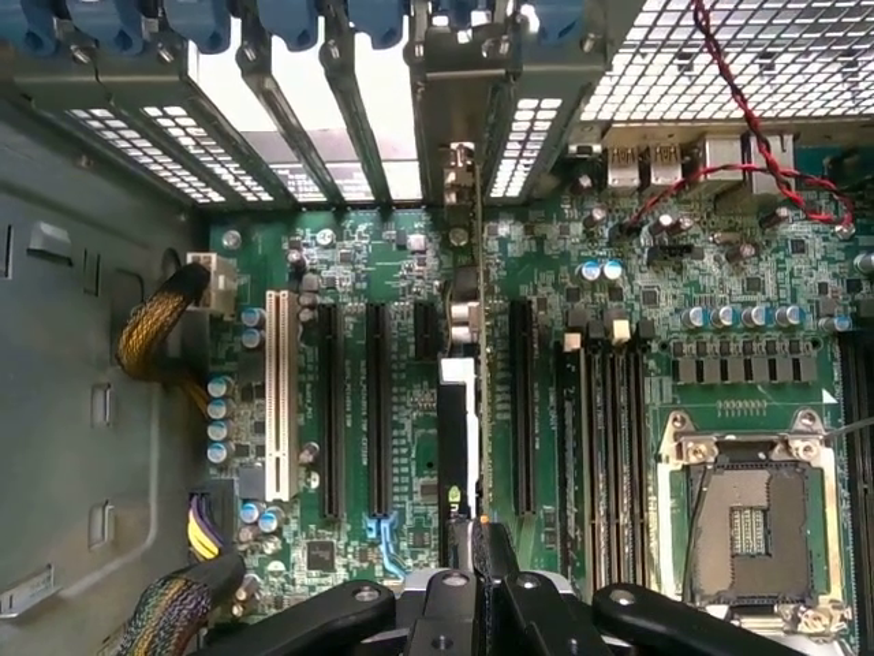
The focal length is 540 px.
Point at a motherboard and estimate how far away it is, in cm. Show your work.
Location: (660, 379)
Opposite edges: (212, 400), (844, 420)
Span in the image = sqrt((844 - 212)**2 + (420 - 400)**2) = 632 px
Physical span ~ 27.0 cm
Distance from the camera = focal length * physical span / span in the image = 540 * 27.0 / 632 = 23.1 cm
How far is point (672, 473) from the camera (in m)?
0.228
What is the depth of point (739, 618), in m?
0.222
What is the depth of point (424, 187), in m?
0.214
